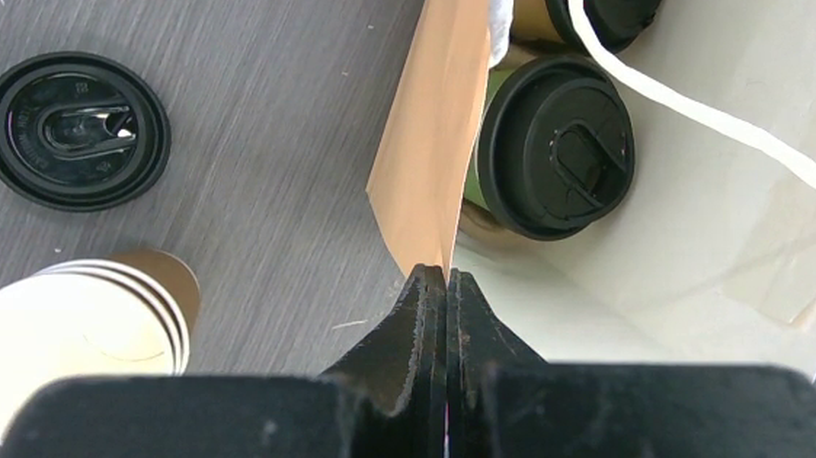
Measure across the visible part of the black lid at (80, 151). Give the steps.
Real size ~ 8.8 cm
Opposite edges: (80, 53), (80, 211)
Size in pixels = 211 - 53 = 158 px
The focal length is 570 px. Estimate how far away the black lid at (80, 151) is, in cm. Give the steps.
Depth = focal length * real size / size in pixels = 570 * 8.8 / 158 = 31.7 cm
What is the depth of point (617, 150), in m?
0.273
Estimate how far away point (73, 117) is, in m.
0.303
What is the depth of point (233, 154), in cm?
36.4
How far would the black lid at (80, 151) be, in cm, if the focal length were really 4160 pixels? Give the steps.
Depth = focal length * real size / size in pixels = 4160 * 8.8 / 158 = 231.7 cm
